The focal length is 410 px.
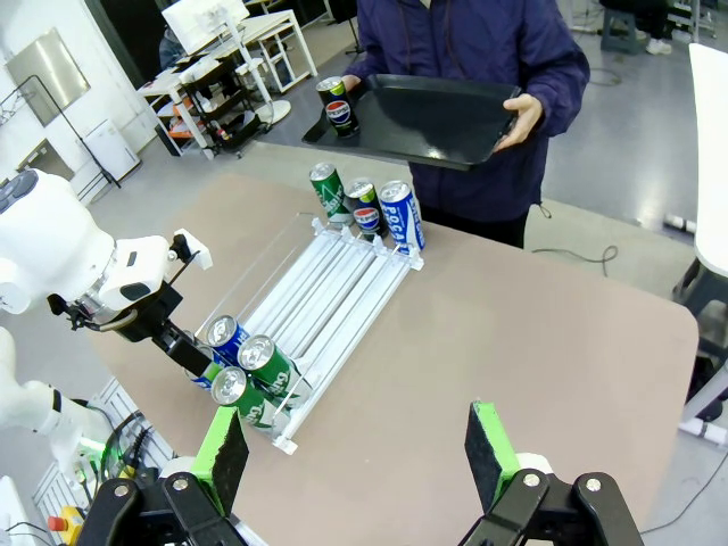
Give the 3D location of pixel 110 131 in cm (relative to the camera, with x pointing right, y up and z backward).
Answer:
(-221.7, 138.9, -309.4)

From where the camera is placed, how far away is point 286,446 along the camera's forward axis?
0.619 m

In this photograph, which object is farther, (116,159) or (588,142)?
(116,159)

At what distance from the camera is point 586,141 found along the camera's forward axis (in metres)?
1.916

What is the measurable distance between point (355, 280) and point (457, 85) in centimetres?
38.5

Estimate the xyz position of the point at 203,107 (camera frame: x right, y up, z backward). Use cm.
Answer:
(-106.6, 123.0, -254.8)

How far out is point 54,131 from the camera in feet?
9.272

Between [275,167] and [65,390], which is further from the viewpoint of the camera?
[275,167]

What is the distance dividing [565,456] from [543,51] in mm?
588

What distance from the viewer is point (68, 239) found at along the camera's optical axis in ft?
0.995

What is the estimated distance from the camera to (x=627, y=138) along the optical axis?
5.929 feet

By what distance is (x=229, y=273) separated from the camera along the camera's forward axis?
3.188 ft

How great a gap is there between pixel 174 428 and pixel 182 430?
0.078 ft

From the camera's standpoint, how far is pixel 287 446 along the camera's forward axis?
61.9 cm

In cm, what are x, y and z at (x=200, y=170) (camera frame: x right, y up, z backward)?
(-113.3, 83.7, -277.6)

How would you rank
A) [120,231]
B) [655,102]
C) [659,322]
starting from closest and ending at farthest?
[659,322], [655,102], [120,231]

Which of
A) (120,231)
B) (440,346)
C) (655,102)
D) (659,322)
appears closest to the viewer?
(659,322)

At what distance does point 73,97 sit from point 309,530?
396.9 cm

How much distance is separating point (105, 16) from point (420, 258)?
393.1 cm

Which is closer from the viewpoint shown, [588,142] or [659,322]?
[659,322]

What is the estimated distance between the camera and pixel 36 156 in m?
2.792

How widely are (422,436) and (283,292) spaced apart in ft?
1.362

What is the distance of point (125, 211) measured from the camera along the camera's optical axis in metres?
2.966
